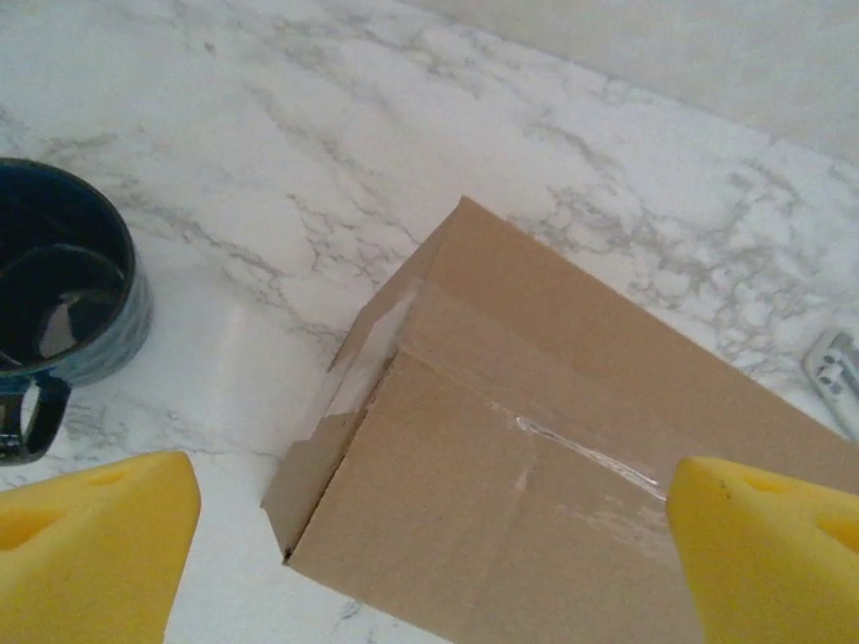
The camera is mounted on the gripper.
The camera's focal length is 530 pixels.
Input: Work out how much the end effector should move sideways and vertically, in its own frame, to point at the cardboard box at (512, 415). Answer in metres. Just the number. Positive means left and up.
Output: -0.025, -0.038
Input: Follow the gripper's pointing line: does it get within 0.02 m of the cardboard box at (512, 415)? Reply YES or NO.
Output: NO.
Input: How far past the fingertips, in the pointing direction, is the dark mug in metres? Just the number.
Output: 0.177
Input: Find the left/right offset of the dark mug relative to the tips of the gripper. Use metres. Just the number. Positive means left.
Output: 0.193
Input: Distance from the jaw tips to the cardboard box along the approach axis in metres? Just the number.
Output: 0.065
